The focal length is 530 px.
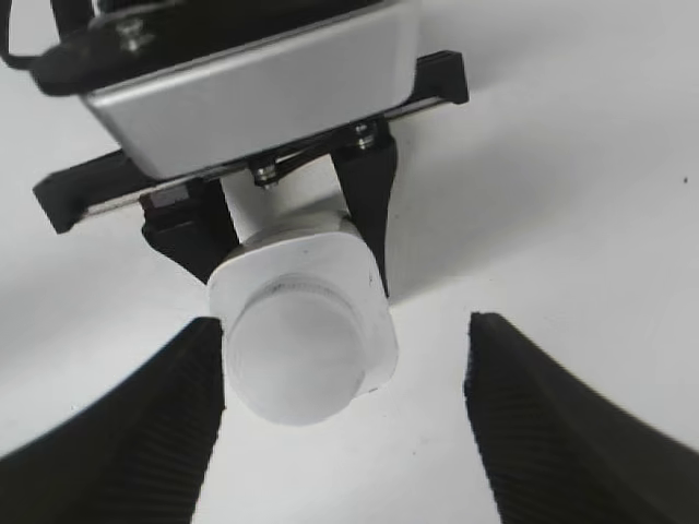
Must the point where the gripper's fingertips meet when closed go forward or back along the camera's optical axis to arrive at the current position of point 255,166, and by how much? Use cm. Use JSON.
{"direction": "forward", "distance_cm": 4.6}

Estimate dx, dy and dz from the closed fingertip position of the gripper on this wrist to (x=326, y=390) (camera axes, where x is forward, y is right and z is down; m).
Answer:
(0.019, -0.006, 0.013)

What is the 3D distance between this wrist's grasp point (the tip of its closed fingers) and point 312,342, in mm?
20

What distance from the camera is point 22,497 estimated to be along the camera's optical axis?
2.35 inches

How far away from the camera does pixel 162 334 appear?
27.2cm

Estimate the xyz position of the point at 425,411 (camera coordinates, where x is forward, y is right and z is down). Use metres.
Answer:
(0.277, 0.038, 0.087)

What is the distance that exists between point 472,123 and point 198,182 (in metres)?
0.131

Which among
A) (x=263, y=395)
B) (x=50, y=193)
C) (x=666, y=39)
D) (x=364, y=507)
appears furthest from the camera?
(x=364, y=507)

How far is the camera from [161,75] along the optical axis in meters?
0.096

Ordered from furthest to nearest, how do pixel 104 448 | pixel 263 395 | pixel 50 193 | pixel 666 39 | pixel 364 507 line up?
pixel 364 507 > pixel 666 39 > pixel 50 193 > pixel 263 395 > pixel 104 448

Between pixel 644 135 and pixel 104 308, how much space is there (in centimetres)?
27.3

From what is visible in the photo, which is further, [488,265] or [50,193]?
[488,265]

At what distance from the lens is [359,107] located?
11.0cm

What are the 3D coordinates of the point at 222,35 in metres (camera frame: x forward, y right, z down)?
(0.095, -0.023, -0.037)

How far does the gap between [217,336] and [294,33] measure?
0.063 m

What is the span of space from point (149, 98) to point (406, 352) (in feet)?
0.666

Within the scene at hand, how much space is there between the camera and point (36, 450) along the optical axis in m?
0.071

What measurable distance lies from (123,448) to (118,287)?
8.43 inches

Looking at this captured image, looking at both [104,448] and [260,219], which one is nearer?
[104,448]

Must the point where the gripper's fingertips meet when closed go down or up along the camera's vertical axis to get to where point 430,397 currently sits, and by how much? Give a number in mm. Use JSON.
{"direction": "down", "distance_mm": 54}

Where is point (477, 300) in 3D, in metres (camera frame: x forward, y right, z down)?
(0.266, 0.062, 0.029)

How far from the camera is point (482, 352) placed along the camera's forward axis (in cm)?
10.8

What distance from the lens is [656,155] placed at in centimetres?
25.2

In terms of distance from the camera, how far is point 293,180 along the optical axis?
0.255m

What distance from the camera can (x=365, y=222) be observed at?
0.646ft

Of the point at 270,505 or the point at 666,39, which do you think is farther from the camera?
the point at 270,505
